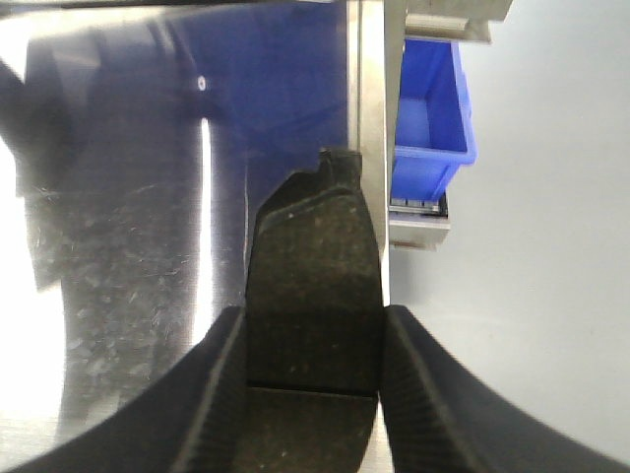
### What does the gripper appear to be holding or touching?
Its jaws appear to be against a dark olive-brown object with a rounded, uneven top.

### What depth does the camera see the small blue bin located at x=432, y=118 at? (Unit: inches)
roughly 45.5 in

### Which of these two is further from the camera: the spot at x=39, y=193, the spot at x=459, y=330?
the spot at x=459, y=330

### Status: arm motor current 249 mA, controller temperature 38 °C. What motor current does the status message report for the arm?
249 mA

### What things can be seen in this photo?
A shiny dark surface with a pale metal edge, a blue bin, a pale grey area, and a dark olive-brown object by the gripper's jaws.

### how far past the spot at x=202, y=205 is the spot at x=522, y=67, depth-wise
(Unit: inches)
roughly 45.4 in

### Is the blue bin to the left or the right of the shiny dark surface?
To the right

